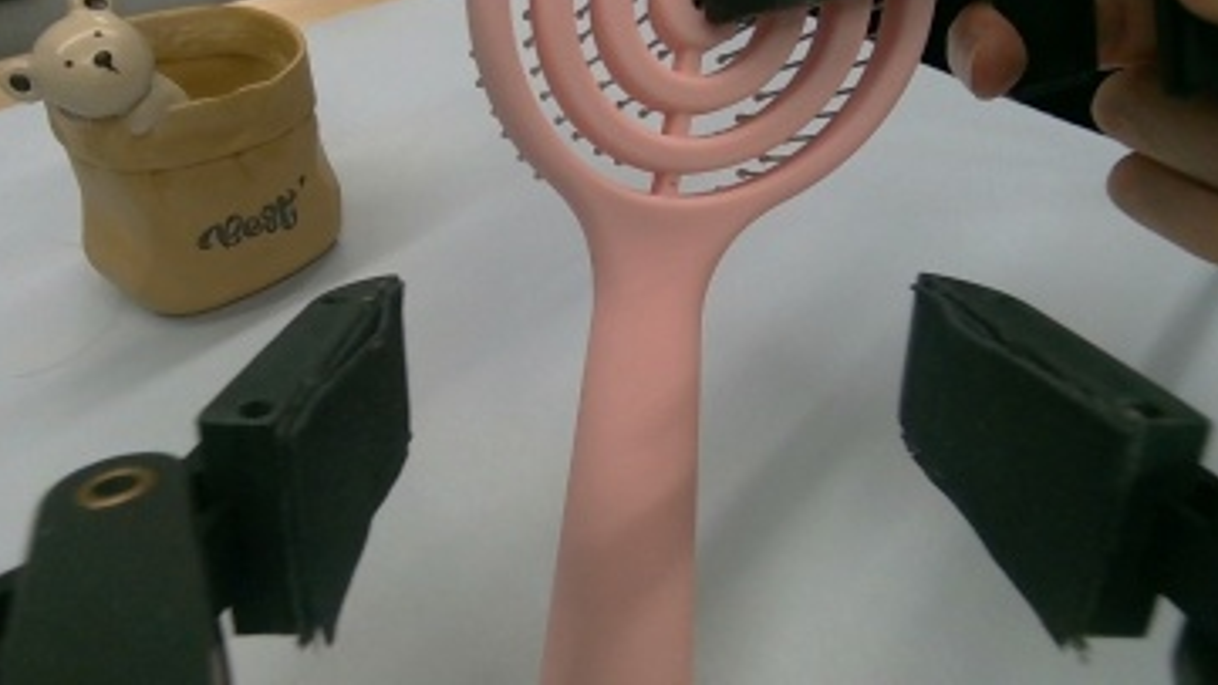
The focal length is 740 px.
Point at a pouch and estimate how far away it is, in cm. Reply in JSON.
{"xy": [207, 163], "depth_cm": 21.8}
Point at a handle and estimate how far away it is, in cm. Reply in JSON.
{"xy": [639, 315], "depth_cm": 12.4}
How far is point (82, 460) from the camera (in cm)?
21.0
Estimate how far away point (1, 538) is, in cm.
19.2
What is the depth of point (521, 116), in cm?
11.1
